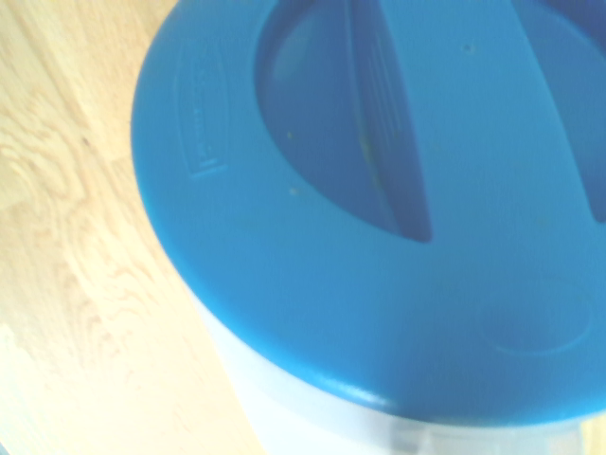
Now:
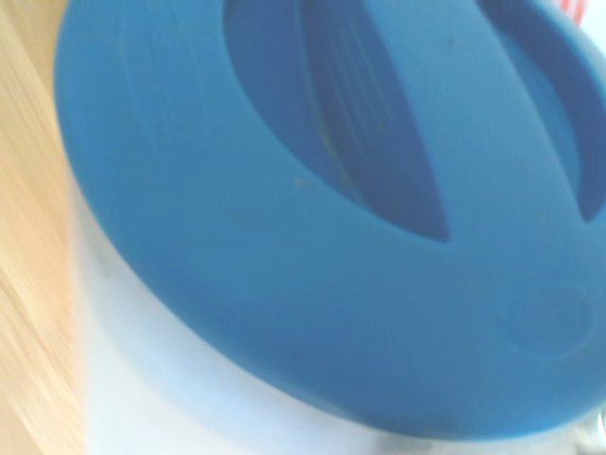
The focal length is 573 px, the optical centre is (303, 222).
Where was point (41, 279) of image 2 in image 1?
[105, 71]
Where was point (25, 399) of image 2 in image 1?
[79, 239]
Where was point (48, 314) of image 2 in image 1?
[114, 126]
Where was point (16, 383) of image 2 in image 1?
[68, 216]
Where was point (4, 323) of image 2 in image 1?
[51, 130]
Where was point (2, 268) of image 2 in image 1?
[49, 46]
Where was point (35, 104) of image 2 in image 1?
out of view
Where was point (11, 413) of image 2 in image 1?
[60, 255]
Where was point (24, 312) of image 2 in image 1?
[80, 117]
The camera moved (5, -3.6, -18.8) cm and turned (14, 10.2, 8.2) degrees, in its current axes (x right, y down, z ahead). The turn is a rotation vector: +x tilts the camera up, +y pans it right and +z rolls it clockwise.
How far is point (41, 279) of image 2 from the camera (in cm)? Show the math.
Match in image 1: (105, 71)
Lens distortion: small
With the camera's turn undone = (105, 71) rotated by (-14, -10.2, -8.2) degrees = (-21, 246)
Parallax in x = -21 - 41 = -62 px
Pixels from centre = -21 - 303 = -324 px
Depth = (focal length × move right - pixels from centre × move ahead) / parallax = (573 × 5 - (-324) × (-18.8)) / (-62) = (2865 - 6091.2) / (-62) = -3226.2 / (-62) = 52.0 cm
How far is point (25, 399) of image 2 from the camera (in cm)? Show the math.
Match in image 1: (79, 239)
Lens distortion: small
With the camera's turn undone = (79, 239) rotated by (-14, -10.2, -8.2) degrees = (-47, 437)
Parallax in x = -47 - 25 = -72 px
Pixels from centre = -47 - 303 = -350 px
Depth = (focal length × move right - pixels from centre × move ahead) / parallax = (573 × 5 - (-350) × (-18.8)) / (-72) = (2865 - 6580) / (-72) = -3715 / (-72) = 51.6 cm
